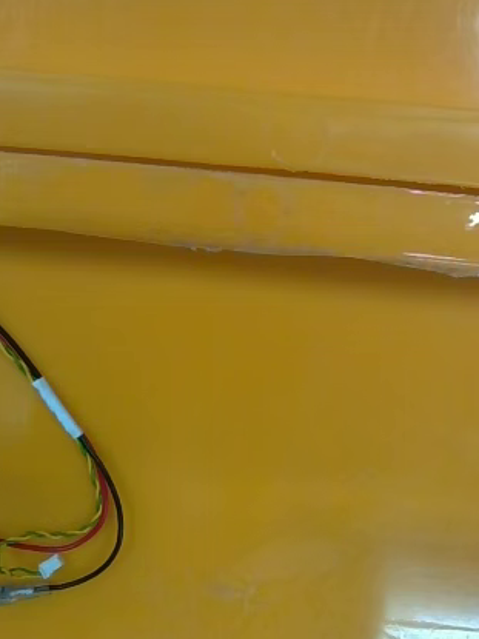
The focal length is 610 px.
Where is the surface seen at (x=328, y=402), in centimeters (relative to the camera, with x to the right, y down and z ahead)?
(3.0, 2.8, 20.8)

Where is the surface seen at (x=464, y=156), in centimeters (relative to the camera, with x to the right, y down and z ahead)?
(4.6, -3.3, 13.0)

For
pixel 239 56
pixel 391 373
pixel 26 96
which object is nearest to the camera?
pixel 26 96

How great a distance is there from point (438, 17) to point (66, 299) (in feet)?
0.456

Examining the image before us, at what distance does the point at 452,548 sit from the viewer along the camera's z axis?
0.220 meters

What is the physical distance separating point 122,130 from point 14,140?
0.023m

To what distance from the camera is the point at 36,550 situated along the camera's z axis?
21.5cm

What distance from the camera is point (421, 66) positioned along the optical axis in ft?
0.614

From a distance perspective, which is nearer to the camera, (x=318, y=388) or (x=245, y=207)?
(x=245, y=207)

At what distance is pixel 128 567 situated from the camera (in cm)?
21.8

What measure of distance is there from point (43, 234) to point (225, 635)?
6.40 inches

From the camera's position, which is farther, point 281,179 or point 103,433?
point 103,433

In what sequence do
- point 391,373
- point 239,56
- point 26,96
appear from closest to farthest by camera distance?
point 26,96, point 239,56, point 391,373

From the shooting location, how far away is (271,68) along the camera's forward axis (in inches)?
7.32

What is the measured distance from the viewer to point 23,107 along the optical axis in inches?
4.90

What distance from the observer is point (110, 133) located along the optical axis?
0.414 feet

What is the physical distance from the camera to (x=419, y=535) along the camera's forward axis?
0.219 meters

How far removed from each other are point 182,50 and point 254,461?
0.438 ft

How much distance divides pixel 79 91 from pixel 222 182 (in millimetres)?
34

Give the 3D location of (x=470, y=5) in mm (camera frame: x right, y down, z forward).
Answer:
(65, -89, 184)

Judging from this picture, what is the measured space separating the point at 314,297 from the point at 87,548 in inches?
4.83

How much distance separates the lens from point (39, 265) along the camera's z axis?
0.195 metres
